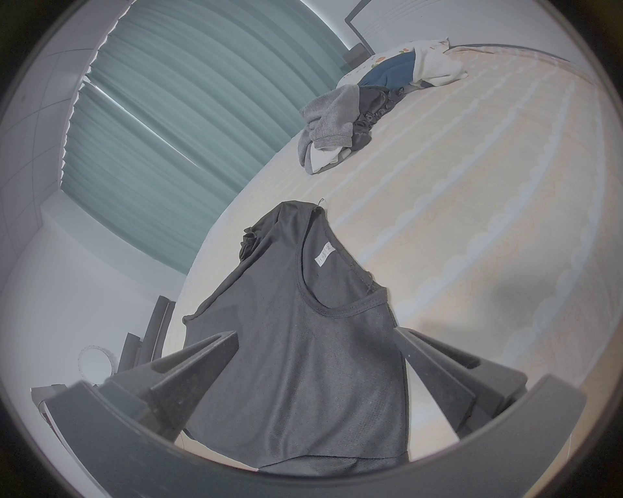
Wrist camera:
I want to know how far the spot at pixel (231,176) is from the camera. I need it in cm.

149.2 cm from the camera.

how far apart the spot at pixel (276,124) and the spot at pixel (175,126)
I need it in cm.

roughly 95.4 cm

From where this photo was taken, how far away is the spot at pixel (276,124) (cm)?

The camera is 125.3 cm from the spot at pixel (276,124).

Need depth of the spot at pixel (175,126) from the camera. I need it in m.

I'd estimate 1.031 m.

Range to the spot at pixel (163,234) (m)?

The spot at pixel (163,234) sits about 1.736 m away.

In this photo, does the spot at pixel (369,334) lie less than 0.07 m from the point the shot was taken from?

no

